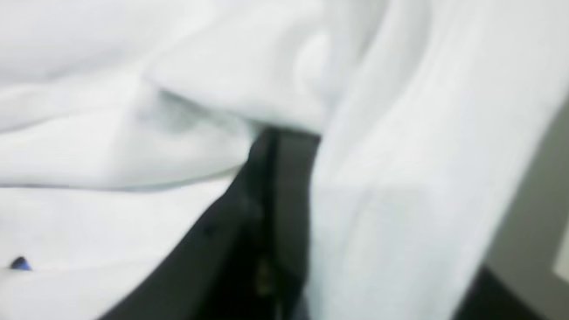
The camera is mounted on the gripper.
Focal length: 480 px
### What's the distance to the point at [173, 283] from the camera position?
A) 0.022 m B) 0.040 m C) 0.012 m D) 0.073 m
D)

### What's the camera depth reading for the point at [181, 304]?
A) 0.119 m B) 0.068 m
B)

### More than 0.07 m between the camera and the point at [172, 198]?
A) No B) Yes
B)

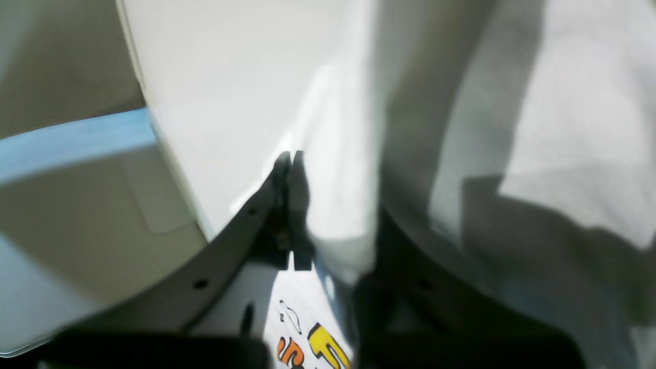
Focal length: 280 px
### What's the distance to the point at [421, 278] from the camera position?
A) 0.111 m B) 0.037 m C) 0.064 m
C)

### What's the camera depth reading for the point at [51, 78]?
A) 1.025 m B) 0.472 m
B)

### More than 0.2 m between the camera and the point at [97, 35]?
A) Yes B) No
A)

